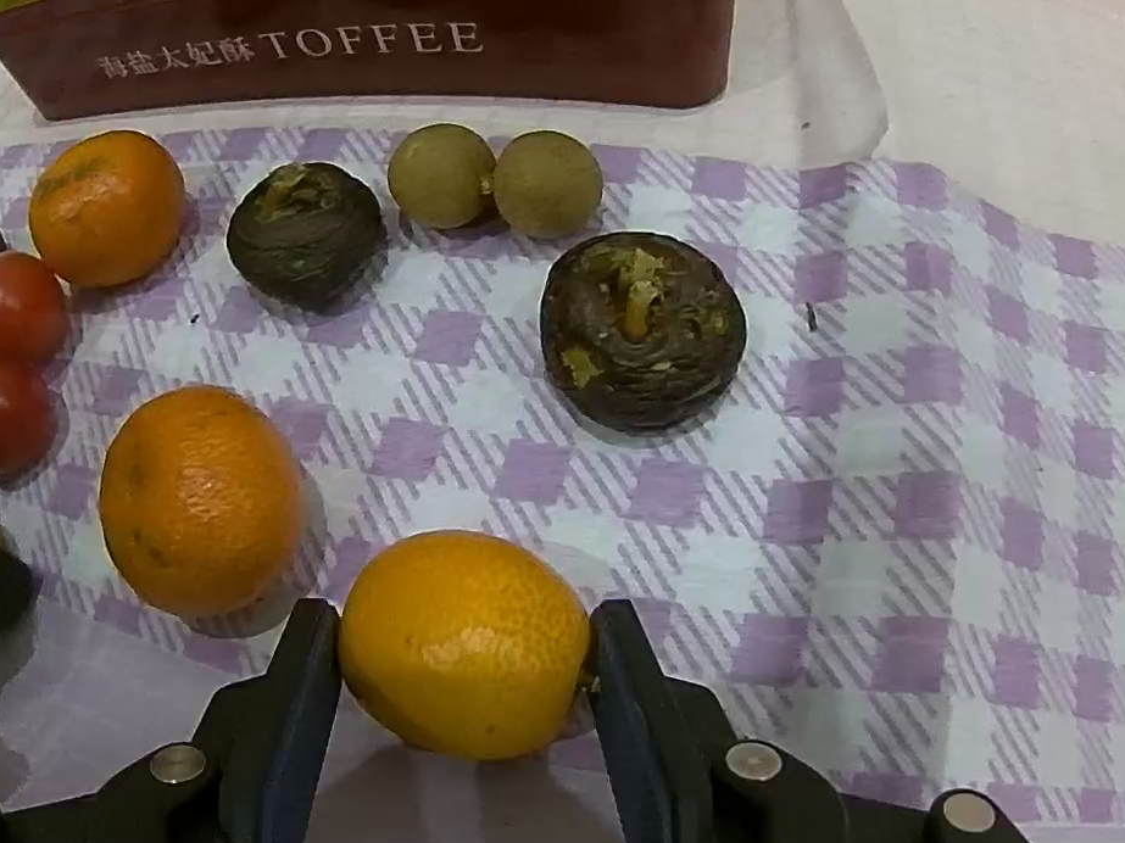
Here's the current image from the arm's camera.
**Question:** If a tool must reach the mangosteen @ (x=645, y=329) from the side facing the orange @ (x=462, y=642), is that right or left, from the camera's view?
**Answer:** left

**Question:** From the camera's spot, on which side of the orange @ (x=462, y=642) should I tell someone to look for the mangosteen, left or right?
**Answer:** right

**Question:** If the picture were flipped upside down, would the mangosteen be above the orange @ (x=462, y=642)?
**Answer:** no

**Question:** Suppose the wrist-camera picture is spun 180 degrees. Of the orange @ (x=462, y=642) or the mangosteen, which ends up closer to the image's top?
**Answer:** the orange

